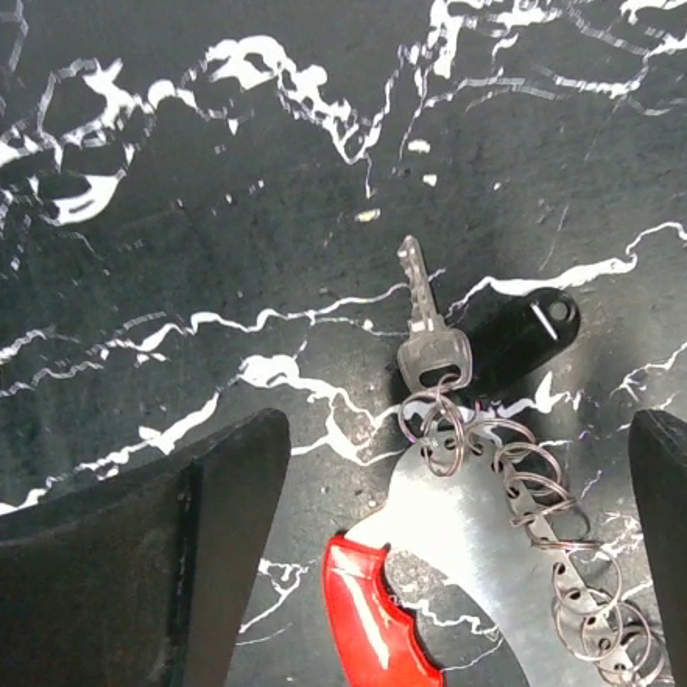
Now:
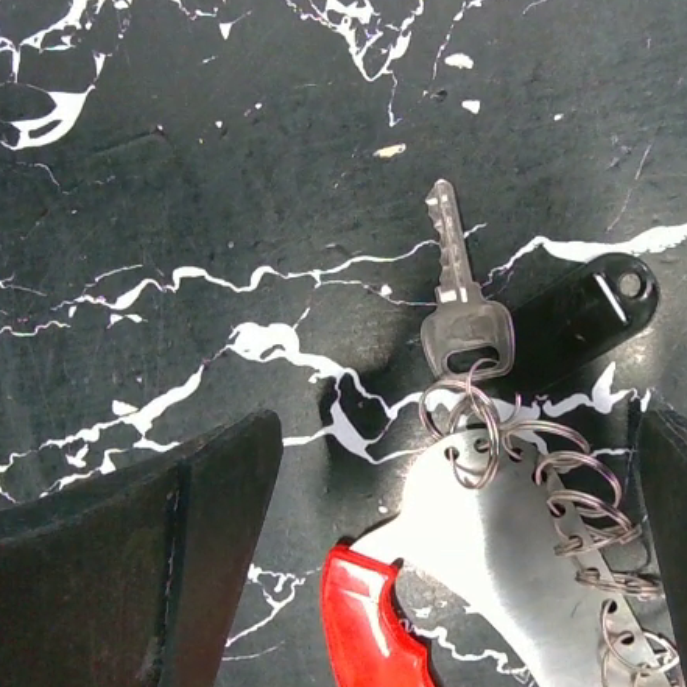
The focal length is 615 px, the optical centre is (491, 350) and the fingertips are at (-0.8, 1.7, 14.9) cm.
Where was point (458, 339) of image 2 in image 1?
[427, 360]
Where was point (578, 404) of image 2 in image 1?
[525, 406]
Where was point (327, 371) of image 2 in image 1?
[322, 392]
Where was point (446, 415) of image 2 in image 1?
[420, 421]
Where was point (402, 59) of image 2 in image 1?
[375, 147]
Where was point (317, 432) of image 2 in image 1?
[315, 442]
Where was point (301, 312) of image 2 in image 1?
[299, 345]
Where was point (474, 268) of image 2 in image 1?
[437, 304]
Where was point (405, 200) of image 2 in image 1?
[381, 253]
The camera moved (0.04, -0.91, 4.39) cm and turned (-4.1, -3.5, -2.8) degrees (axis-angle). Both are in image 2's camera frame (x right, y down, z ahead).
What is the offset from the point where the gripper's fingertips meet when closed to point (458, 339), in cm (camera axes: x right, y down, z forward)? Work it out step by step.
Same point in image 1: (427, 360)
Lens distortion: small
With the camera's turn undone = (427, 360) rotated by (4.1, 3.5, 2.8) degrees = (465, 314)
Shift in y = 314 - 339 = -25 px
Pixels from centre = 314 - 350 = -36 px
Depth = (focal length * move down - pixels from centre * move ahead) / shift = (615 * (-0.91) - (-36) * 4.39) / (-25) = (-559.65 - (-158.04)) / (-25) = -401.61 / (-25) = 16.1 cm
Right of the camera = (x - centre x) * depth / focal length = (458 - 491) * 16.1 / 615 = -0.9 cm
Down from the camera = (y - centre y) * depth / focal length = (339 - 350) * 16.1 / 615 = -0.3 cm
Offset = (right, down, depth) - fingertips = (-0.9, -0.3, 16.1) - (-0.8, 1.7, 14.9) = (-0.1, -2.0, 1.2) cm
Is that point where the fingertips would close? no
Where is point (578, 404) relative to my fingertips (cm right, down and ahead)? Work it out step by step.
Same point in image 1: (525, 406)
Lens distortion: small
With the camera's turn undone = (525, 406) rotated by (4.1, 3.5, 2.8) degrees = (561, 365)
Shift in y = 365 - 404 = -39 px
Pixels from centre = 365 - 350 = 15 px
Depth = (focal length * move down - pixels from centre * move ahead) / shift = (615 * (-0.91) - 15 * 4.39) / (-39) = (-559.65 - 65.85) / (-39) = -625.5 / (-39) = 16.0 cm
Right of the camera = (x - centre x) * depth / focal length = (578 - 491) * 16.0 / 615 = 2.3 cm
Down from the camera = (y - centre y) * depth / focal length = (404 - 350) * 16.0 / 615 = 1.4 cm
Offset = (right, down, depth) - fingertips = (2.3, 1.4, 16.0) - (-0.8, 1.7, 14.9) = (3.1, -0.3, 1.1) cm
Is that point where the fingertips would close? maybe
